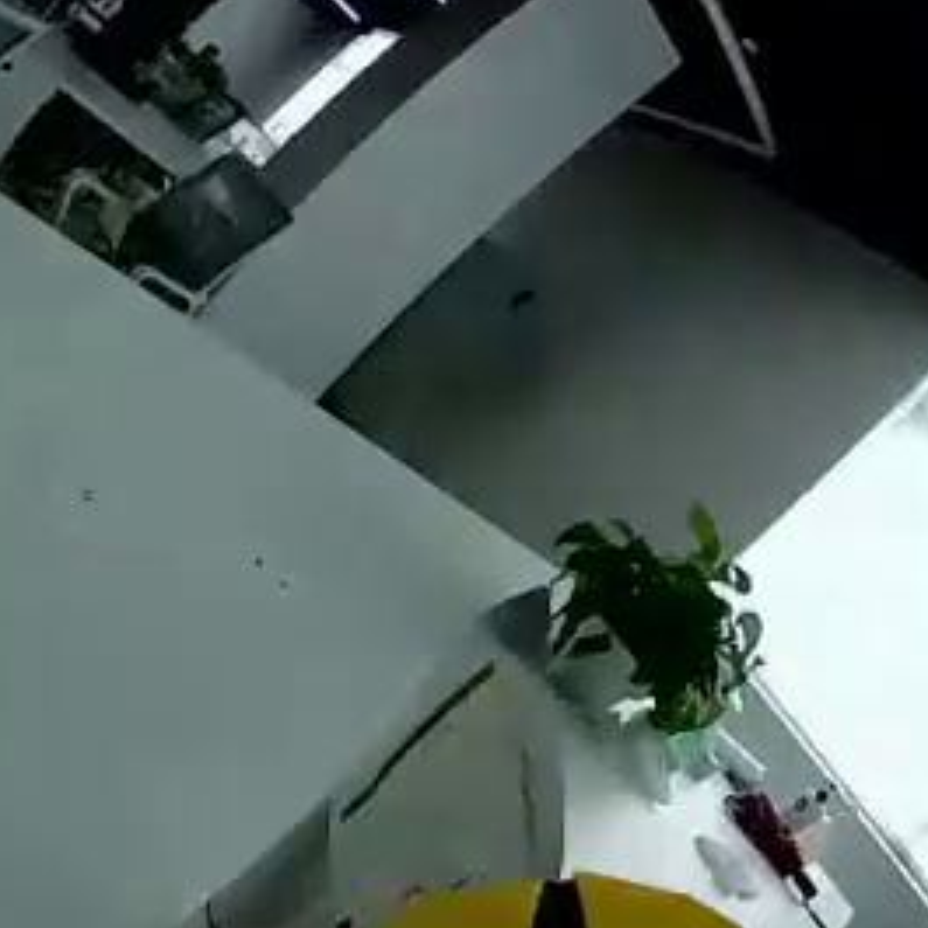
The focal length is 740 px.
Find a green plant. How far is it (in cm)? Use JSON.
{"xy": [639, 597], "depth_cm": 112.2}
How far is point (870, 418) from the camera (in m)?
2.604
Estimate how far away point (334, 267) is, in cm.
280.3
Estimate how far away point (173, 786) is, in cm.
39.1
